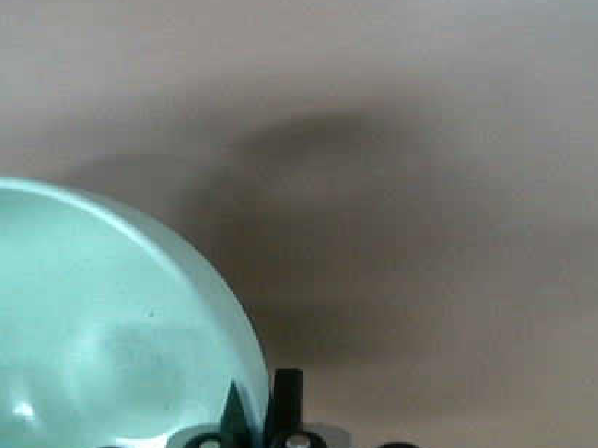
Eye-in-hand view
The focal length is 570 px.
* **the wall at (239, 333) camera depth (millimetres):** 143
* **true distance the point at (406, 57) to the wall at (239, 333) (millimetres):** 115
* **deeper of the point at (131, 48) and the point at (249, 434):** point at (131, 48)
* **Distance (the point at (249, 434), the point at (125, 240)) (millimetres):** 68
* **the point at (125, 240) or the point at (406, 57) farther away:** point at (406, 57)
